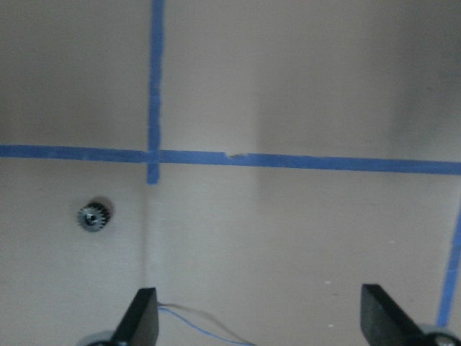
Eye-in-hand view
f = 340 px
| the small black toothed gear at (94, 216) gripper-relative location (centimeters; use signs: + is right and up and forward) | -12.9, 0.7, 12.6 |
